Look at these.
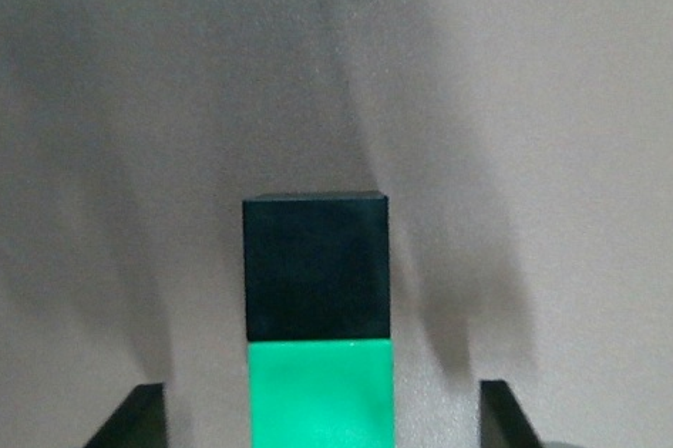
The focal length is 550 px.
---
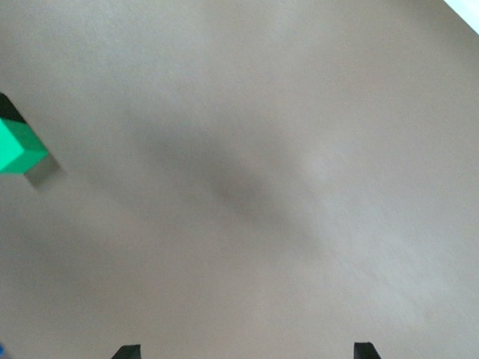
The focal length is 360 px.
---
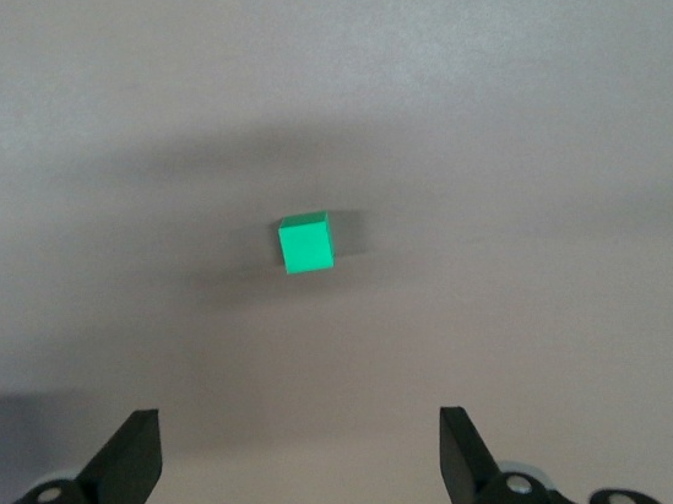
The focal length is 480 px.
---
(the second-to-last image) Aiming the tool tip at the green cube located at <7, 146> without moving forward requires 0.218 m to the left and 0.105 m up.
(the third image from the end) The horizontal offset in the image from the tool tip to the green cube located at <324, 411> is 0.002 m to the right.
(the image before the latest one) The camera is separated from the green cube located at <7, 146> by 0.311 m.
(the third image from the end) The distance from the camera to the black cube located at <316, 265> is 0.127 m.
